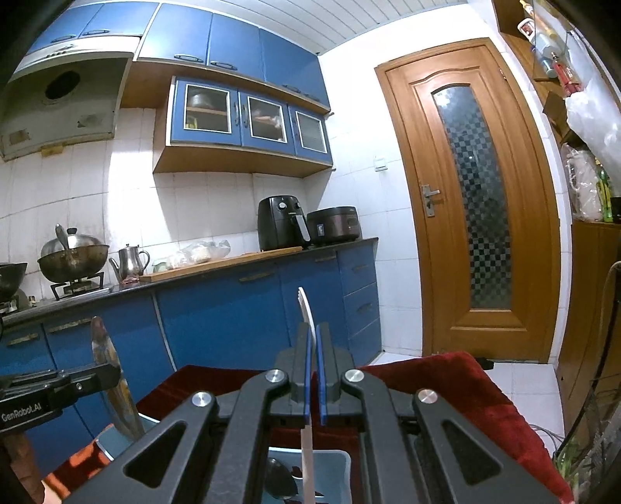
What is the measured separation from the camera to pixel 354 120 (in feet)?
4.412

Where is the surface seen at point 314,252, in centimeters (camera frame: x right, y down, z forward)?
(1.3, -7.3, 103.1)

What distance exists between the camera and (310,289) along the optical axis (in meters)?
1.029

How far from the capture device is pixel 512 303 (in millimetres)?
931

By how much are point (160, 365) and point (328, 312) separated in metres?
0.769

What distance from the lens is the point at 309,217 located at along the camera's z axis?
140.0 cm

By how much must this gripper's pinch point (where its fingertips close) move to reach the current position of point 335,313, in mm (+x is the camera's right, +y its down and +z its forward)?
(117, 184, 1027)

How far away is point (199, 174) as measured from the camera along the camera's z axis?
44.75 inches

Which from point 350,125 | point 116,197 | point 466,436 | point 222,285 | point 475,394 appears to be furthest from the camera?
point 350,125

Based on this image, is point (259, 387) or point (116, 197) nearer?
point (259, 387)

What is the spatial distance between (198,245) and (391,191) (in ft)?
3.565

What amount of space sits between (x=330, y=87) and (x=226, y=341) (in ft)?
5.803

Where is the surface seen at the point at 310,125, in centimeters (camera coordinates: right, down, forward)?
(-0.3, -94.6, 136.0)

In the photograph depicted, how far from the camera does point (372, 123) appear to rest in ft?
4.175

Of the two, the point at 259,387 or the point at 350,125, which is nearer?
the point at 259,387

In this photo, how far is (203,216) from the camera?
1.168m

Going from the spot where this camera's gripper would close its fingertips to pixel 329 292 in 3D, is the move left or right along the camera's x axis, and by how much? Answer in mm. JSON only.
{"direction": "right", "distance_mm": 87}

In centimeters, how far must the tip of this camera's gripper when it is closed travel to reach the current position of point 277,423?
6.6

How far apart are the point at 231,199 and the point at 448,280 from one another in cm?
132.4

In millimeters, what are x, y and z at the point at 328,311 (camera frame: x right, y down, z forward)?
(84, 201, 1117)

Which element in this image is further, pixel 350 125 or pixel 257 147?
pixel 350 125

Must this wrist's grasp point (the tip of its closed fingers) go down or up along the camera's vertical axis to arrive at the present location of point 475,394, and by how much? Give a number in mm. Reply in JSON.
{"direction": "down", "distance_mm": 124}

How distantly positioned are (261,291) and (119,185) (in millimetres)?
889

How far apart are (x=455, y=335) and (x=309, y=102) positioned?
168.8 centimetres

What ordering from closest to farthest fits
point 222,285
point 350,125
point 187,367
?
point 187,367, point 222,285, point 350,125

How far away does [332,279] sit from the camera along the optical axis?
1143mm

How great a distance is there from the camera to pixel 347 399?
0.072 meters
